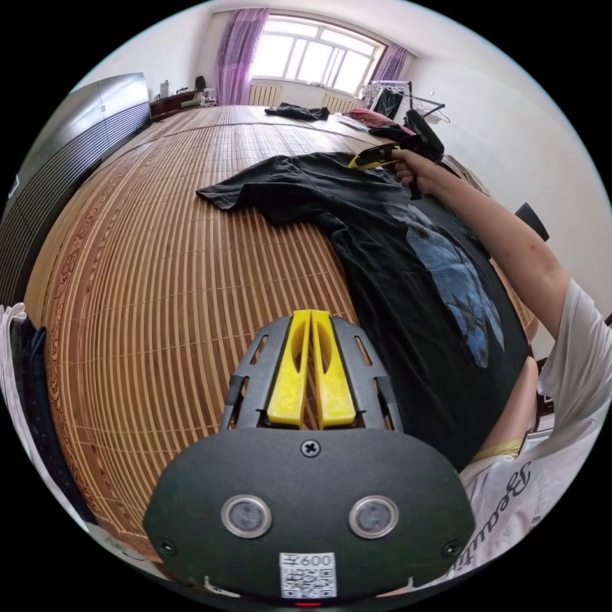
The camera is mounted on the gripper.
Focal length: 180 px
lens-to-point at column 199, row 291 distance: 210 mm.
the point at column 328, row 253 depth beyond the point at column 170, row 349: 120 mm.
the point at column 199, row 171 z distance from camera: 313 mm.
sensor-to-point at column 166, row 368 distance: 162 mm.
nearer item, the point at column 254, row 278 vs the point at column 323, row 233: The point at column 254, row 278.
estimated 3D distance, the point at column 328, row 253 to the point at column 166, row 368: 288 mm.
